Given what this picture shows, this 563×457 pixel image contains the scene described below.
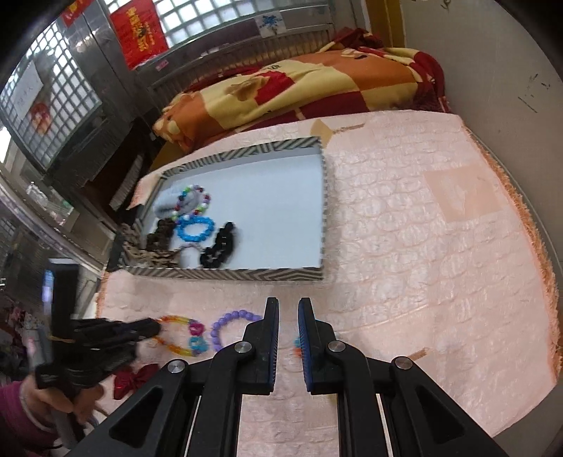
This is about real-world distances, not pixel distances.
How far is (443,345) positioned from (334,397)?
0.124 metres

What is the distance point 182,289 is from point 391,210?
300 millimetres

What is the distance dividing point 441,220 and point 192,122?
0.472m

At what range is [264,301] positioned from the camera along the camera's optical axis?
239 millimetres

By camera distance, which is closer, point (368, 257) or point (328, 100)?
point (368, 257)

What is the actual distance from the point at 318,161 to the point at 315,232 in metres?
0.137

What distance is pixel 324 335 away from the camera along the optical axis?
3.41 inches

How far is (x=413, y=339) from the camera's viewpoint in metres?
0.176

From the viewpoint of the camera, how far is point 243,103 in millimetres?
355

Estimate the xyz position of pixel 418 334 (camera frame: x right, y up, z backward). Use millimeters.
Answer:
(137, -88, -176)

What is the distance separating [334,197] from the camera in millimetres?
287

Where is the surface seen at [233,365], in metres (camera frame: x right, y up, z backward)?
(-0.018, -0.041, -0.067)

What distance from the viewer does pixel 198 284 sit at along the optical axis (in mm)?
271

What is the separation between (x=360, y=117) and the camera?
13.52 inches

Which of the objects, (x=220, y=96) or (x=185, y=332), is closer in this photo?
(x=185, y=332)

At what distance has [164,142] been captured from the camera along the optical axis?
731 millimetres

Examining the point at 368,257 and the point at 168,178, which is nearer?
the point at 368,257
